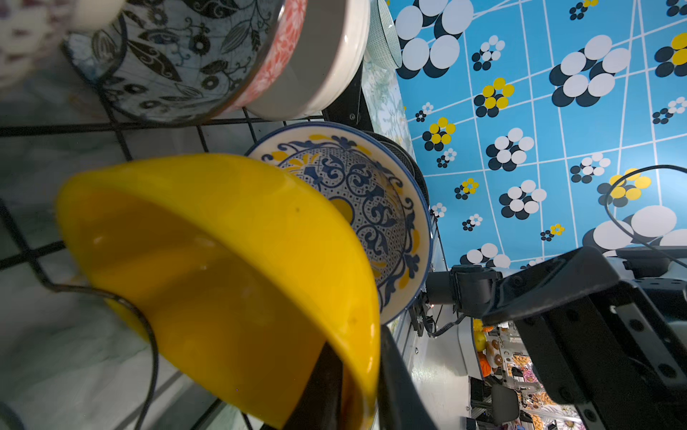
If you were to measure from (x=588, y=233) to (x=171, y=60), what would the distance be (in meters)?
0.880

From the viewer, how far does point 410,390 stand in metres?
0.062

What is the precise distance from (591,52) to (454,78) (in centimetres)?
28.8

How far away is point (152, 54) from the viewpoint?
0.123 meters

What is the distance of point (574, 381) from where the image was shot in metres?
0.145

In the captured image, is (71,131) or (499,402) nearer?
(499,402)

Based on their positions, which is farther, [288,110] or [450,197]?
[450,197]

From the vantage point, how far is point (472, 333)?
2.530 feet

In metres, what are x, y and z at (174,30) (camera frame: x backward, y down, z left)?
(-0.129, -0.086, 0.098)

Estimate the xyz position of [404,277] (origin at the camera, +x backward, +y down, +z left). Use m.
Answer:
(-0.146, 0.042, -0.030)

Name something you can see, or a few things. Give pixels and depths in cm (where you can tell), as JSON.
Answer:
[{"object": "blue-yellow patterned bowl", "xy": [366, 194], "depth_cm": 17.3}, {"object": "yellow bowl", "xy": [224, 260]}]

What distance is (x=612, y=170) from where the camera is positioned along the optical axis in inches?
22.70

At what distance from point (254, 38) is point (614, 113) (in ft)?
2.571

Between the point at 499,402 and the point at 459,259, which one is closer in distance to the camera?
the point at 499,402

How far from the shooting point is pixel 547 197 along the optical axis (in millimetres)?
646

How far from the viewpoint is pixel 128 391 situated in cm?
10.9

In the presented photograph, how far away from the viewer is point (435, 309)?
542 mm

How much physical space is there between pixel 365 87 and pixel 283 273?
453mm
